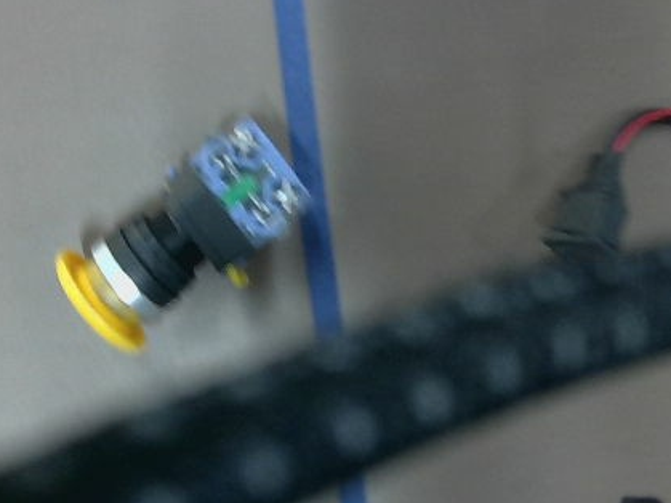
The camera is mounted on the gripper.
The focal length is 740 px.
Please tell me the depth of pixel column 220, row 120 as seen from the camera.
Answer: Approximately 251 mm.
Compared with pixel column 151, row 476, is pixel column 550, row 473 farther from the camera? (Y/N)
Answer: Y
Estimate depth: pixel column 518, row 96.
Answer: About 254 mm from the camera.
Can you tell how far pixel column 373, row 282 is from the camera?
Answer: It's roughly 260 mm from the lens.
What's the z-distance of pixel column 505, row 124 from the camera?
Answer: The depth is 255 mm.
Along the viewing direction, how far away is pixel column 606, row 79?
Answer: It's 255 mm away.
